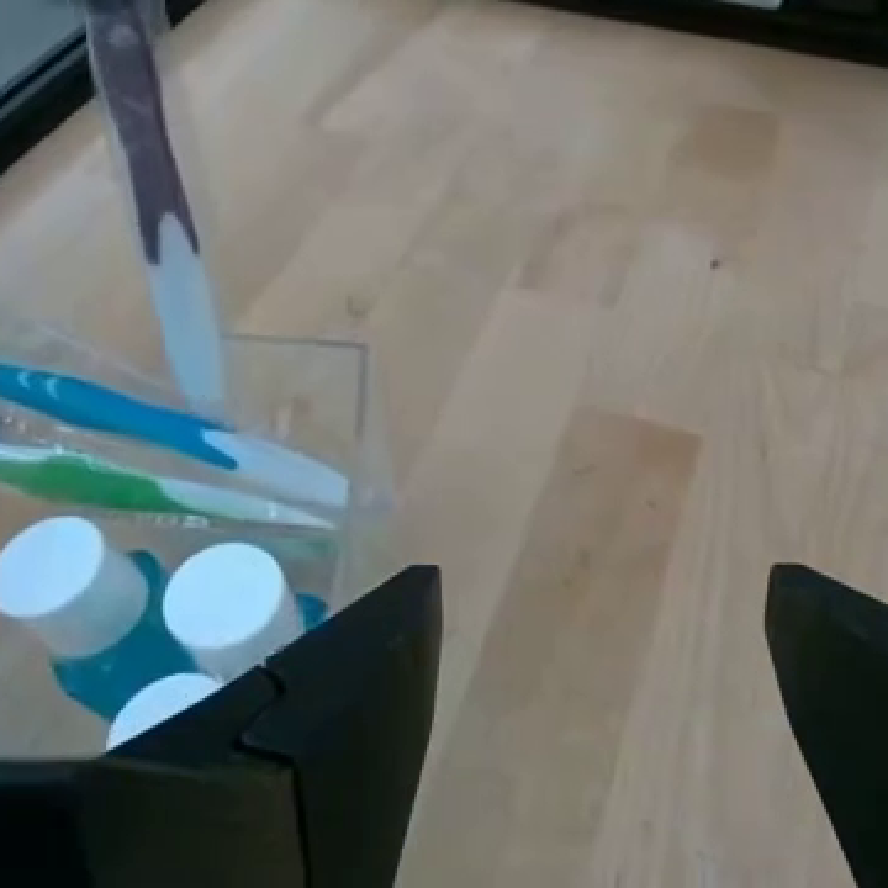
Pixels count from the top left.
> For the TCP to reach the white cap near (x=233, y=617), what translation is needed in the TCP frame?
2.5 in to the left, 0.9 in down, 1.2 in forward
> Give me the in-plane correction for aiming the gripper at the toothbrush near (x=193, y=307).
3.5 in to the left, 0.9 in up
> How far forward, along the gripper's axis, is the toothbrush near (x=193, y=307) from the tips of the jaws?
about 3.7 in
